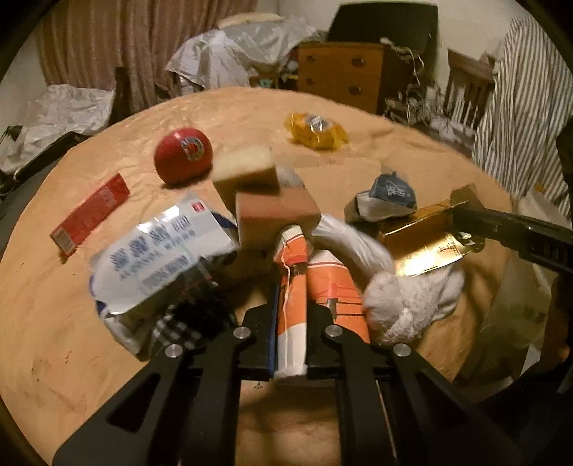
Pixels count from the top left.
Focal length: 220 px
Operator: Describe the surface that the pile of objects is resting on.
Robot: The pile rests on a broad, flat, tan or light orange-brown surface.
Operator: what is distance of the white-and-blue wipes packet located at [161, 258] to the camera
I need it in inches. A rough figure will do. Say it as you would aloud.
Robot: Four inches.
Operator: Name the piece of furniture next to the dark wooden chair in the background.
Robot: A brown wooden chest with drawers
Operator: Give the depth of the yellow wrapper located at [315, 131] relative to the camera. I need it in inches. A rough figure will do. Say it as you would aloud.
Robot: Eleven inches.
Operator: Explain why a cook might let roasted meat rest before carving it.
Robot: Resting lets the juices settle back through the meat, so less runs out when it is cut.
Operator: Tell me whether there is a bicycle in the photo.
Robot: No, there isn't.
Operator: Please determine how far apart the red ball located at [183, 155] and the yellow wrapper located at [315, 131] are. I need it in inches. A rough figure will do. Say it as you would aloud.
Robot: Seven inches.
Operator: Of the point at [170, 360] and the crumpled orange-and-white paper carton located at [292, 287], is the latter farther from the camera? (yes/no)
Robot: Yes.
